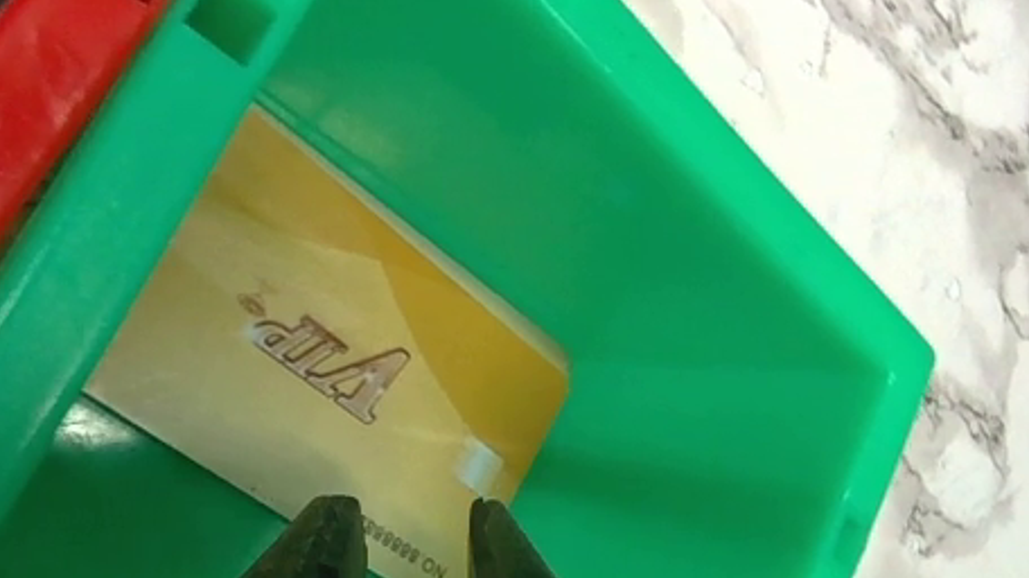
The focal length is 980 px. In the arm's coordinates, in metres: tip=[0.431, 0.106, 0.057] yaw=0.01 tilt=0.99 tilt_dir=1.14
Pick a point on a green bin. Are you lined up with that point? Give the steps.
Green bin: pixel (398, 14)
Where the gripper would land if it went straight down: (312, 496)
Gap right in the image: about -0.015 m (measured parallel to the ground, though from here the point appears right of the landing spot)
Gap up in the image: about 0.066 m
Image right, in the arm's axes = (cos(yaw), sin(yaw)) = (cos(0.01), sin(0.01)) = (1.000, 0.010)
Image up, in the arm's axes = (-sin(yaw), cos(yaw)) = (-0.010, 1.000)
Move = gap right * image right + gap up * image up = -0.015 * (1.000, 0.010) + 0.066 * (-0.010, 1.000) = (-0.016, 0.066) m
Goal = tip + move = (0.431, 0.106) + (-0.016, 0.066) = (0.415, 0.172) m
Distance to move = sqrt((-0.016)^2 + 0.066^2) = 0.068 m
Lined up (within 0.02 m)? 0.068 >= 0.02, so no
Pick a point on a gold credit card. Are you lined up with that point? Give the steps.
Gold credit card: pixel (319, 360)
Where the gripper would land if it went straight down: (312, 496)
Gap right in the image: about -0.003 m
Gap up in the image: about 0.025 m
Image right, in the arm's axes = (cos(yaw), sin(yaw)) = (cos(0.01), sin(0.01)) = (1.000, 0.010)
Image up, in the arm's axes = (-sin(yaw), cos(yaw)) = (-0.010, 1.000)
Move = gap right * image right + gap up * image up = -0.003 * (1.000, 0.010) + 0.025 * (-0.010, 1.000) = (-0.003, 0.025) m
Goal = tip + move = (0.431, 0.106) + (-0.003, 0.025) = (0.428, 0.131) m
Distance to move = sqrt((-0.003)^2 + 0.025^2) = 0.025 m
Lined up (within 0.02 m)? 0.025 >= 0.02, so no
